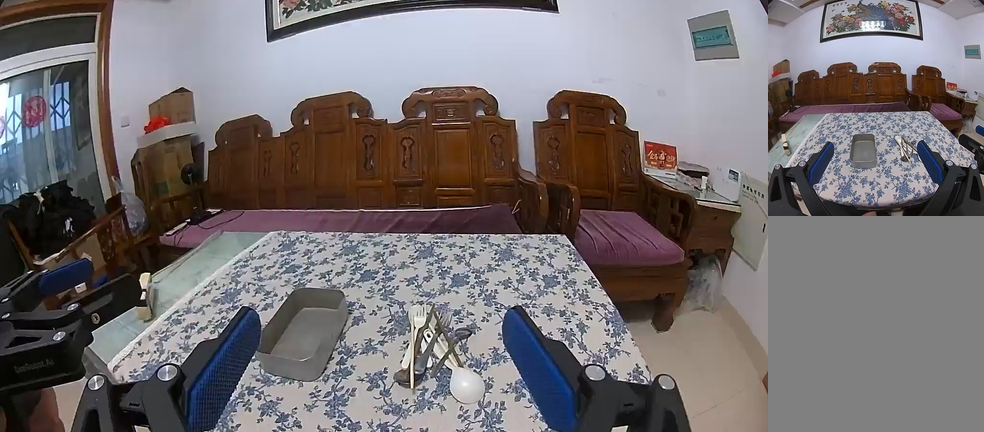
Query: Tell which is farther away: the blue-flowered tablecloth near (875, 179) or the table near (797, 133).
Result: As for the blue-flowered tablecloth near (875, 179) and the table near (797, 133), the farther away is the table.
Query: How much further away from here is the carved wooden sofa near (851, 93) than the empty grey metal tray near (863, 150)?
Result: Compared with the empty grey metal tray near (863, 150), the carved wooden sofa near (851, 93) is farther from the lens by 1.07m.
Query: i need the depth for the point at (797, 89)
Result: The camera sees the point at (797, 89) at a depth of 1.55m.
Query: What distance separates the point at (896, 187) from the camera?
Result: The point at (896, 187) lies at roughly 0.31m from the camera.
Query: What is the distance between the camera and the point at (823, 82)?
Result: Measured from the camera, the point at (823, 82) is 1.56m away.
